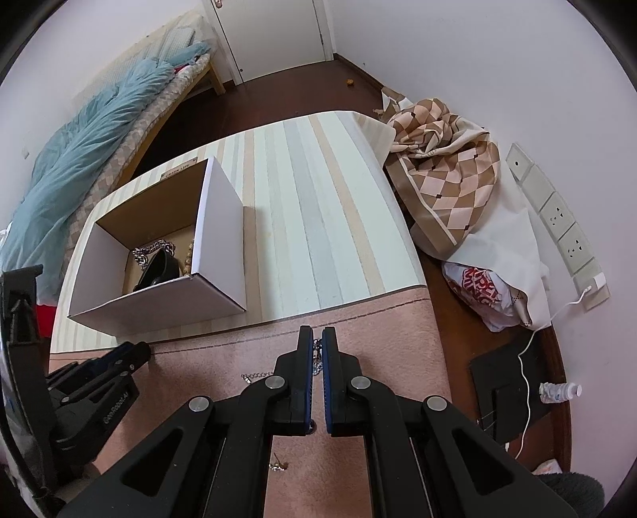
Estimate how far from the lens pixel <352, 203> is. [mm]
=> About 221 millimeters.
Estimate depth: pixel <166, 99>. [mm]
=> Around 767 millimeters.
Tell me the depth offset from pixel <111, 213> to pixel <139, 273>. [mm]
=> Pixel <139, 273> is farther by 36 millimeters.
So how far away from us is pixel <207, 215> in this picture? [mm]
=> Around 152 millimeters.
